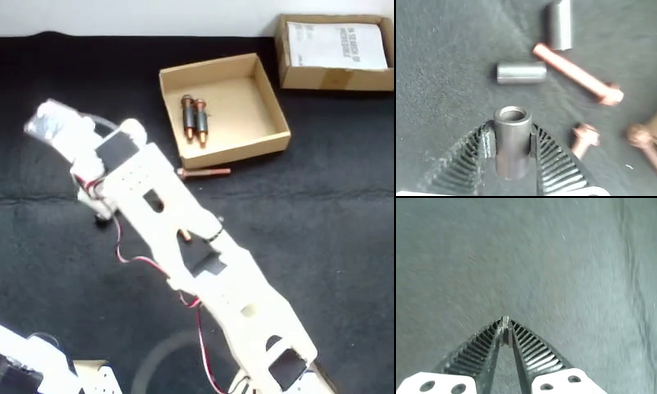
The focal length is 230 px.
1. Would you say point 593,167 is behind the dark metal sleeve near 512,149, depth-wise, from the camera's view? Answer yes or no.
yes
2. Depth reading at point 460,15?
177 mm
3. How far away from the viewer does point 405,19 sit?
175 mm
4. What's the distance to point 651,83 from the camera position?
205 mm
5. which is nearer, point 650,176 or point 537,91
point 537,91
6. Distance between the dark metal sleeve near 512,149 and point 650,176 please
173 mm
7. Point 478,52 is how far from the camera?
185 mm
